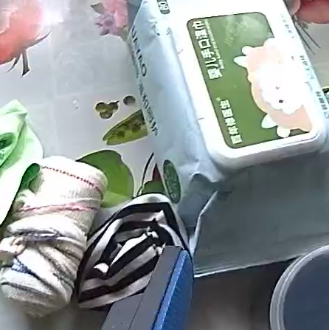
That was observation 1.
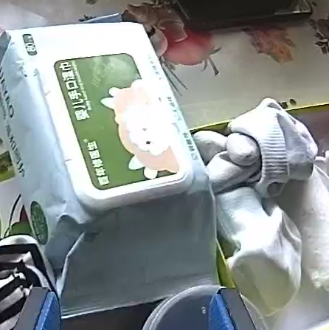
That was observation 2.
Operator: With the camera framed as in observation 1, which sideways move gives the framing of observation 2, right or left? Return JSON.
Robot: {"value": "right"}
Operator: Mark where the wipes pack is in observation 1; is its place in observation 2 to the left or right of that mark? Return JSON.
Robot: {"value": "left"}
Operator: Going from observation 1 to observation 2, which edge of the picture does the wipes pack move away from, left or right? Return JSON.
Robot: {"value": "right"}
